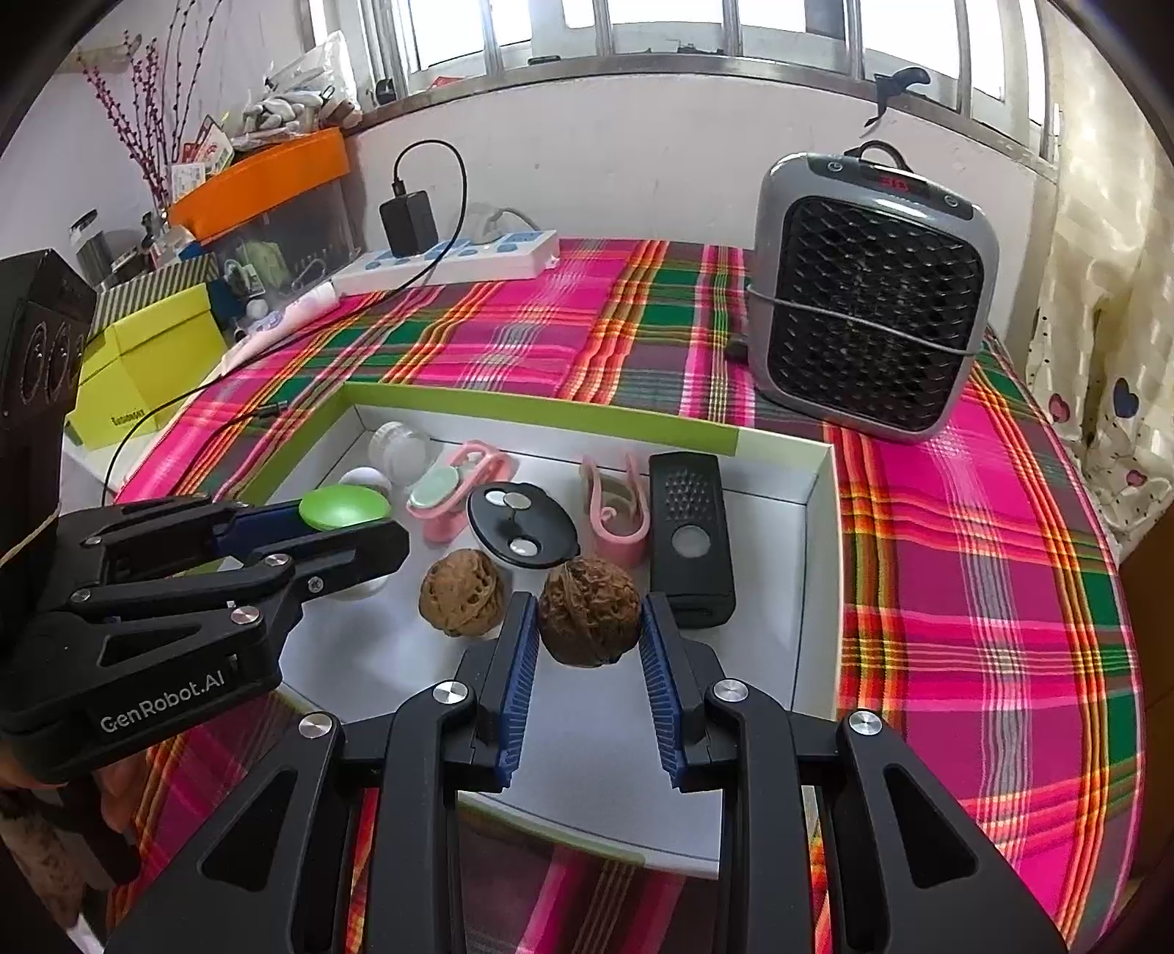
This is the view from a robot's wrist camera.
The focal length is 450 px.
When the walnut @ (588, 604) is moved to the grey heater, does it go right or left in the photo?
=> Right
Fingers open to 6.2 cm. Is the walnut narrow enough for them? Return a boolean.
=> True
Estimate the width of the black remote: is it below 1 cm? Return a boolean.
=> False
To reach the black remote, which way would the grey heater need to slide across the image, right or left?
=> Left
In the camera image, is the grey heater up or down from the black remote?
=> Up
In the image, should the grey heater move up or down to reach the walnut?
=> Down
